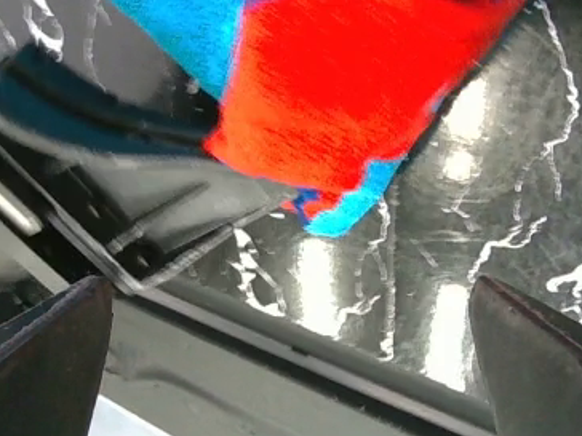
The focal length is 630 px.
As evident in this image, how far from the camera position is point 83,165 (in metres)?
0.237

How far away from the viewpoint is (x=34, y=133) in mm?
221

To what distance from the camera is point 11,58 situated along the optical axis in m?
0.240

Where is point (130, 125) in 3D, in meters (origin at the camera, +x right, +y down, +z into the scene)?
(-0.063, -0.036, 0.246)

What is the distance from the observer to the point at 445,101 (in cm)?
21.6

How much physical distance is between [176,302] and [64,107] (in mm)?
175

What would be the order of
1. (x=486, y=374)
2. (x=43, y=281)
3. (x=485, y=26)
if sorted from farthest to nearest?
(x=43, y=281)
(x=485, y=26)
(x=486, y=374)

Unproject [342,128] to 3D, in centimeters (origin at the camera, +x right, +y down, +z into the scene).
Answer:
(1.6, -2.7, 19.1)

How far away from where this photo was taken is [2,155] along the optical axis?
22.6 centimetres

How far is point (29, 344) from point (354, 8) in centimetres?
11.1

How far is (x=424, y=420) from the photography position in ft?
1.009

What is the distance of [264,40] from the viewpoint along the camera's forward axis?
176mm

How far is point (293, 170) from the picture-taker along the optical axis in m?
0.212

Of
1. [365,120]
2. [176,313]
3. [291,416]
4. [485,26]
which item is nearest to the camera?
[485,26]

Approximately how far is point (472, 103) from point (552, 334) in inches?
4.81

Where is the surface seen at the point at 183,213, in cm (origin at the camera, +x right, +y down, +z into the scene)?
(-4.3, -0.2, 25.0)

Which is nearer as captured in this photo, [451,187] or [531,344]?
[531,344]

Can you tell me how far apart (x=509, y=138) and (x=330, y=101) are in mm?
67

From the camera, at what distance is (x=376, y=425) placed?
32.4cm

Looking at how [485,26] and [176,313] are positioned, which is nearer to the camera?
[485,26]

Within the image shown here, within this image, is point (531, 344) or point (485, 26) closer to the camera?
point (531, 344)

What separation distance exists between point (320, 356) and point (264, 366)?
4.6cm

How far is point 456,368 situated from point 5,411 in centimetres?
21.6
